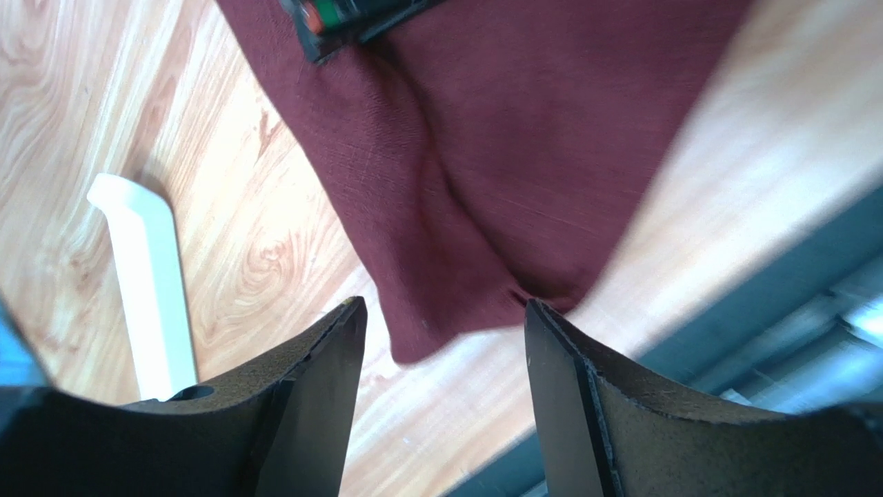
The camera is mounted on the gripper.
> Whether the cloth located at x=485, y=126 is to the gripper's right.
yes
> Does the TCP fall short of the cloth located at x=485, y=126 after 10 centimetres along its heading?
no
